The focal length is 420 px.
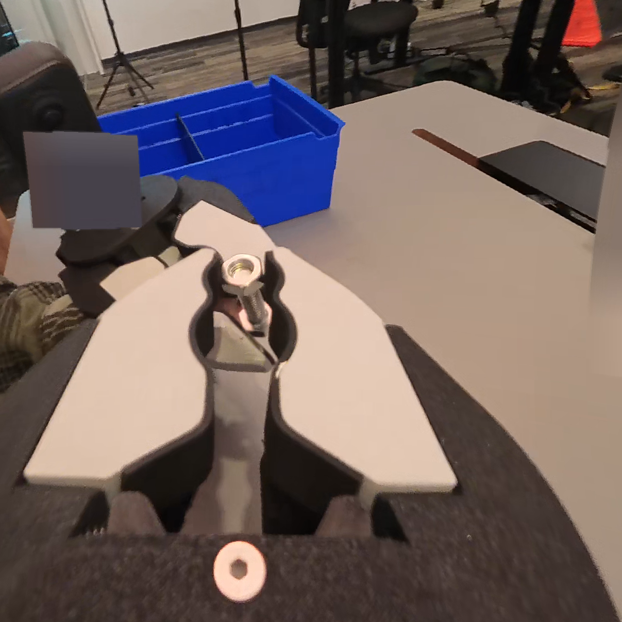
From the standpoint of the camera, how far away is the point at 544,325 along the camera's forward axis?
366 mm

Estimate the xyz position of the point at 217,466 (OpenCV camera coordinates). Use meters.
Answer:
(-0.066, 0.104, 0.280)

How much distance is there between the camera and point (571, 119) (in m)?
2.358

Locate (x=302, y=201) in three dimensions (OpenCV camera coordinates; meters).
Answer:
(-0.015, -0.126, 0.469)

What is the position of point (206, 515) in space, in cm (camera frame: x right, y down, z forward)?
(-6.8, 12.6, 25.9)

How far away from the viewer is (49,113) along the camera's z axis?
6.44 inches

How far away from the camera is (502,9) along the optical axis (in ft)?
13.965

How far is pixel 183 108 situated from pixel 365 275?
343 millimetres

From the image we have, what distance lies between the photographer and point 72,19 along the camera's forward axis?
3.468 m

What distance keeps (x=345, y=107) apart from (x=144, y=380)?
74.2cm

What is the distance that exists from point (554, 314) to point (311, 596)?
0.377m

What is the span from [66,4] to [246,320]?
488.8 cm

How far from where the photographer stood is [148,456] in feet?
0.209

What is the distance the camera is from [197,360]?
0.082 meters

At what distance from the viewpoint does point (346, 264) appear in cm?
42.4

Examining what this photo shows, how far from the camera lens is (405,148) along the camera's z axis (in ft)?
1.954

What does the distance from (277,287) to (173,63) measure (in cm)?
467.4
